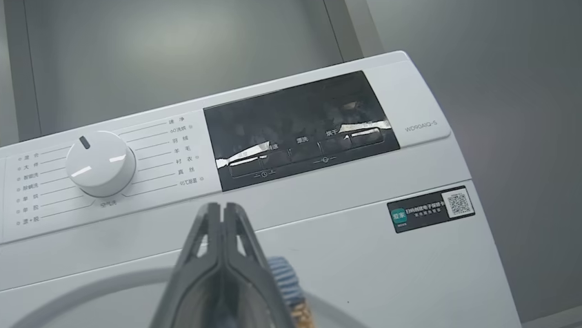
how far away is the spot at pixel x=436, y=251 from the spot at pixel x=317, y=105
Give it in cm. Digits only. 14.8
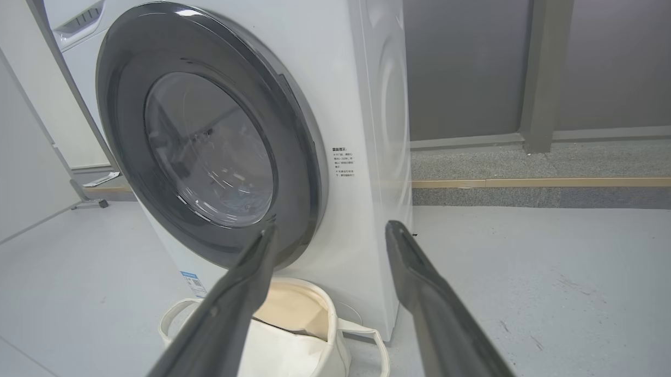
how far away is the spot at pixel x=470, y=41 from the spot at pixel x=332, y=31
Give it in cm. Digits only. 97.7
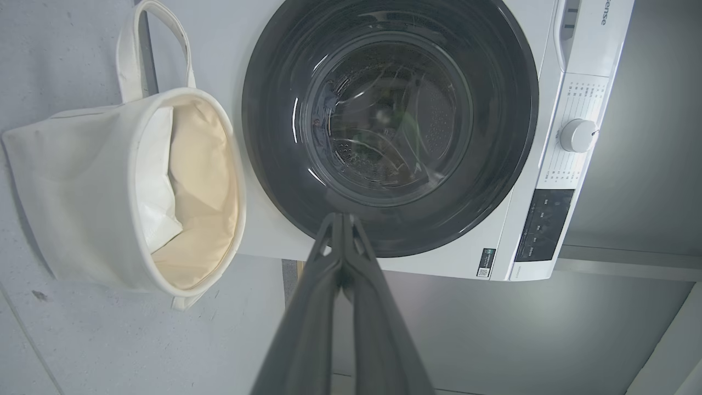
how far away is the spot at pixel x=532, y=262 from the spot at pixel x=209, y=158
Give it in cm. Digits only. 56.5
